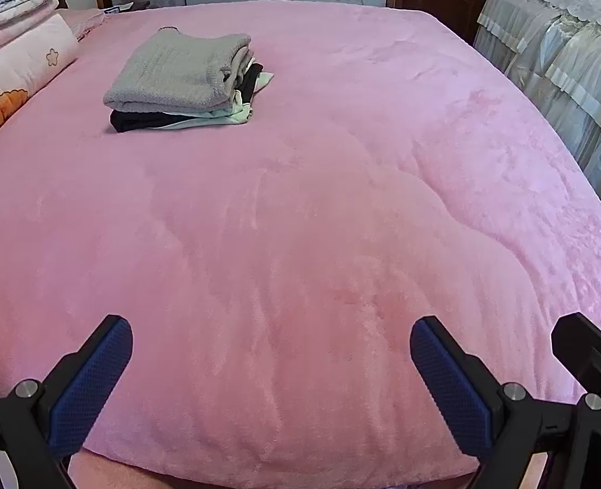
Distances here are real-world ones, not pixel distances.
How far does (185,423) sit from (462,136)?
0.62 m

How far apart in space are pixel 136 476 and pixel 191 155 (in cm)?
46.1

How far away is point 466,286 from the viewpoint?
1.171 feet

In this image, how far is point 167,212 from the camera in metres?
0.41

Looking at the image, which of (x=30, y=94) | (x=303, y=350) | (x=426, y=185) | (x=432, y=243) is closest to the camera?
(x=303, y=350)

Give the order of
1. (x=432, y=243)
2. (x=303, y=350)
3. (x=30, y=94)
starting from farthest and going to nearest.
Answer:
(x=30, y=94), (x=432, y=243), (x=303, y=350)

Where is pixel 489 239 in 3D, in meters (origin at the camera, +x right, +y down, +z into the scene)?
(0.263, -0.003, 0.408)

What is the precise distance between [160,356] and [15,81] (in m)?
0.89

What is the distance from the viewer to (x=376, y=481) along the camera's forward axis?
0.25 meters

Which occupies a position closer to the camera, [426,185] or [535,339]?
[535,339]

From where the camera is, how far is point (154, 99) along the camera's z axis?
0.49 metres

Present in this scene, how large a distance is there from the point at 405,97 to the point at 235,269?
53.9 cm

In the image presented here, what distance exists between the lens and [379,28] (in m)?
1.03

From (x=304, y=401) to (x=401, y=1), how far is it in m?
2.99

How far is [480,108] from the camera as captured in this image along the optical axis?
65.8cm

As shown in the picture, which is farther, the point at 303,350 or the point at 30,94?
the point at 30,94

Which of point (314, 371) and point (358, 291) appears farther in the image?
point (358, 291)

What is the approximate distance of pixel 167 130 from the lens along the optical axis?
536 mm

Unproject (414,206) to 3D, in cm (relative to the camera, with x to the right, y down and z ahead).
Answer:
(15.7, -5.0, 43.6)

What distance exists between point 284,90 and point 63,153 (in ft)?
1.54

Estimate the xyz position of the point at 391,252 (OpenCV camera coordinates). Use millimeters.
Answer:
(107, 10, 384)

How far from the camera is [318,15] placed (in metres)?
1.10

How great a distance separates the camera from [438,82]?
2.406ft
